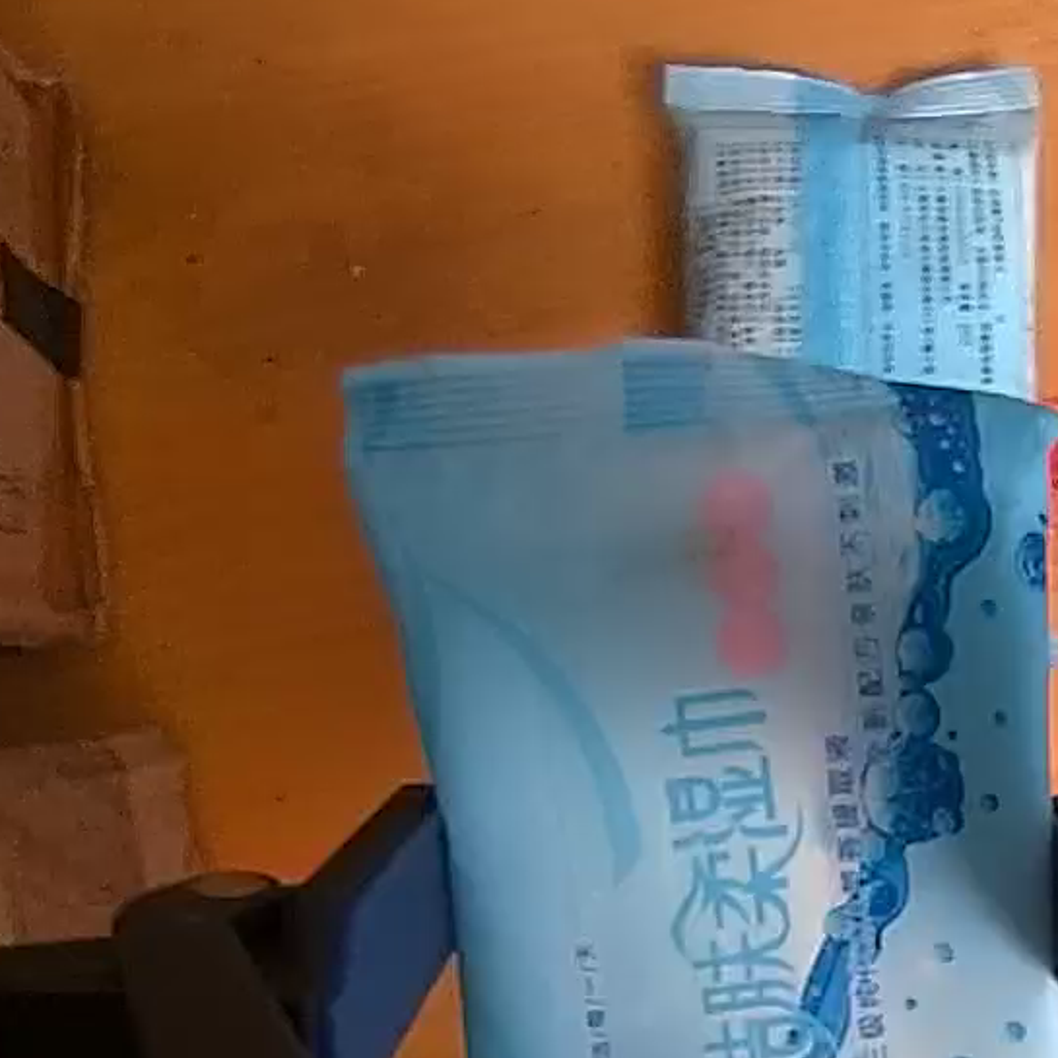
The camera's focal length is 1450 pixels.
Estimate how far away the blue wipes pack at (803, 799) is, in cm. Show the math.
Physical size ≈ 5.6 cm
Endpoints: (445, 829), (1048, 779)
Apparent size = √((1048 - 445)² + (829 - 779)²) = 605 px
Depth = focal length · physical size / apparent size = 1450 · 5.6 / 605 = 13.4 cm
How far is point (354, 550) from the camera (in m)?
0.290
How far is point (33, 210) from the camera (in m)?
0.277
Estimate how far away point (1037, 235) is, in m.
0.292
